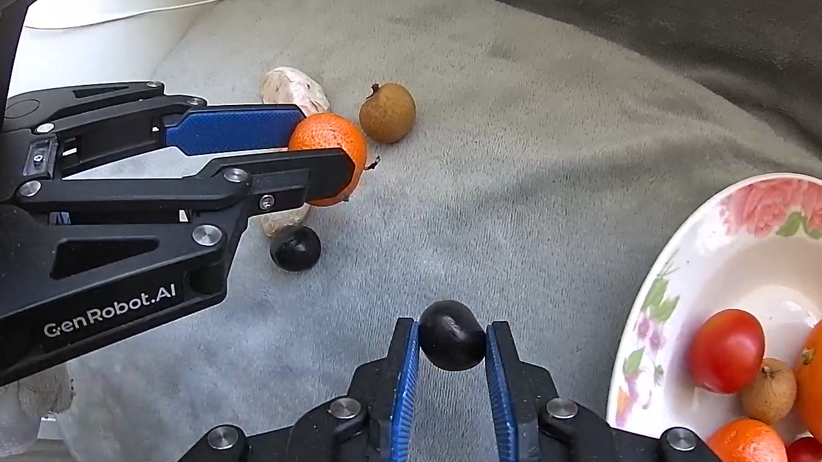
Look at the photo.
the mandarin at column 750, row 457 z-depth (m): 0.09
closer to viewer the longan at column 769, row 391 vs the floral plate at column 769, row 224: longan
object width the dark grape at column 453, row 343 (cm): 2
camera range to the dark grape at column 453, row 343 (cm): 11
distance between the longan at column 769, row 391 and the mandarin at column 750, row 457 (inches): 1
